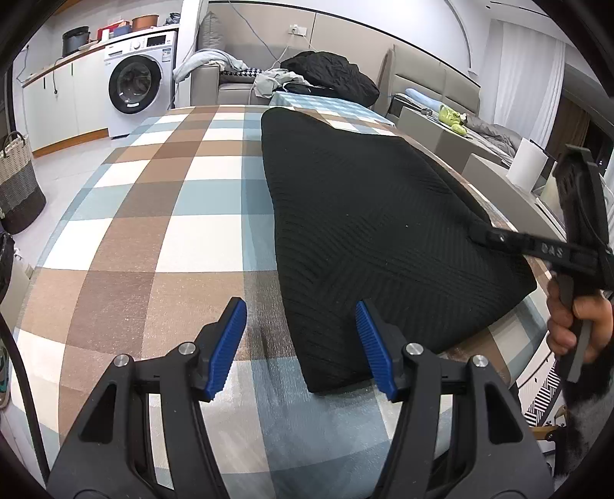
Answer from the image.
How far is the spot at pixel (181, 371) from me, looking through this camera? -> 0.063 m
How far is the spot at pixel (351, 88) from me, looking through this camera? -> 1.738 m
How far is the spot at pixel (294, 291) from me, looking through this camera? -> 0.148 m
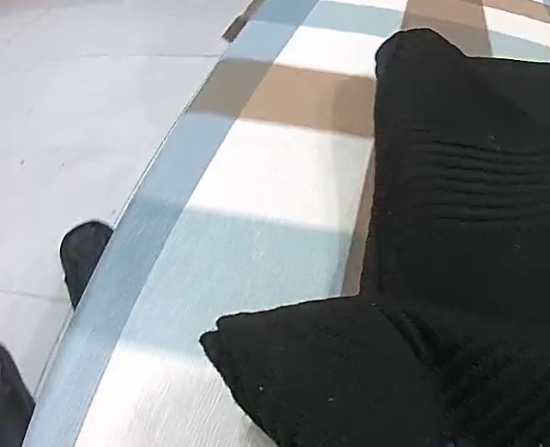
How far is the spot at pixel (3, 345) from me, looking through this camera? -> 0.808 m
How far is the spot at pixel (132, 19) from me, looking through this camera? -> 1.830 m
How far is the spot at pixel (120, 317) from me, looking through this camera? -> 0.185 m
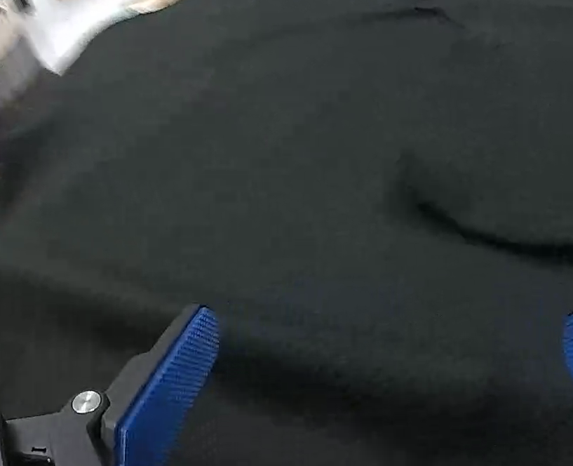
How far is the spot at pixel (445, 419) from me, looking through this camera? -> 0.139 m
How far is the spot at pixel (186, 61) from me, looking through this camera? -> 0.334 m
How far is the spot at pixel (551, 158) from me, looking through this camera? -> 0.180 m
